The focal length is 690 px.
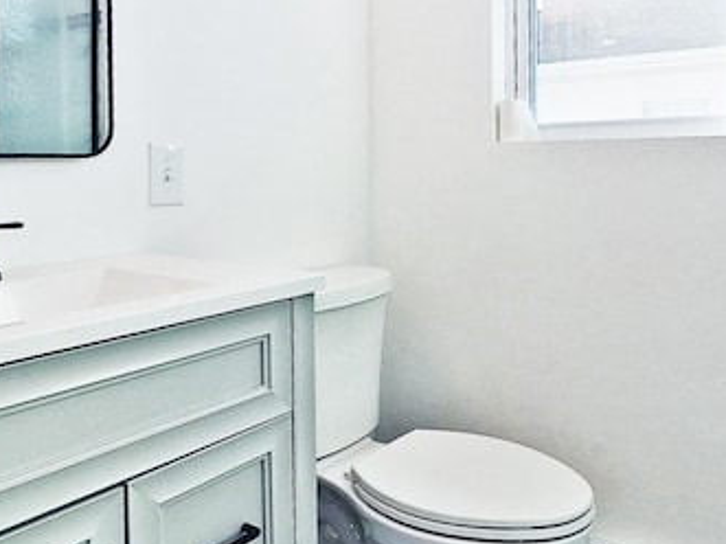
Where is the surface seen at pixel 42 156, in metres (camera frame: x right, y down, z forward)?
(-0.56, -0.21, 1.23)

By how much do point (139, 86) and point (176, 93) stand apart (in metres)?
0.08

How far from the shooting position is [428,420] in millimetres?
1868

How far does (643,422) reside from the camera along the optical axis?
154 cm

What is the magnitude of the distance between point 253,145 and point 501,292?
27.4 inches

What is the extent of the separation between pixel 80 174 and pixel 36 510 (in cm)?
69

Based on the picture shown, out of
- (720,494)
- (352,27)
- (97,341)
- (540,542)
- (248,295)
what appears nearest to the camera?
(97,341)

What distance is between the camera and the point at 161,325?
86 cm

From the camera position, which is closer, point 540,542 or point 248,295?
point 248,295

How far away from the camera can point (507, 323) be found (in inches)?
67.0

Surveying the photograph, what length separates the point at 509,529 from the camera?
1230mm

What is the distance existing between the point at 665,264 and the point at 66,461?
120 cm

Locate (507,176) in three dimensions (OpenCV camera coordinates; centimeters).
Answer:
(35, -24, 165)

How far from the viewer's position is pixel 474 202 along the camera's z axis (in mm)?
1715

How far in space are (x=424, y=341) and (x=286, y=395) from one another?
0.84m

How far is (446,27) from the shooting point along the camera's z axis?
1.71 metres

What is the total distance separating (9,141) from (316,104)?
0.74 meters

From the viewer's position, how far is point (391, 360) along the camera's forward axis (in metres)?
1.92

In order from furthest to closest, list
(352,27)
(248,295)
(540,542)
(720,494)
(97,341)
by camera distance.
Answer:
(352,27)
(720,494)
(540,542)
(248,295)
(97,341)

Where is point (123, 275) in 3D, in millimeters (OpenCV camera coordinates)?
(-397, 1, 1182)

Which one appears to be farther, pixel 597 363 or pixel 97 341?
pixel 597 363

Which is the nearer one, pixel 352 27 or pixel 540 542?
pixel 540 542

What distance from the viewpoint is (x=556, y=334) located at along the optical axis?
1630 millimetres
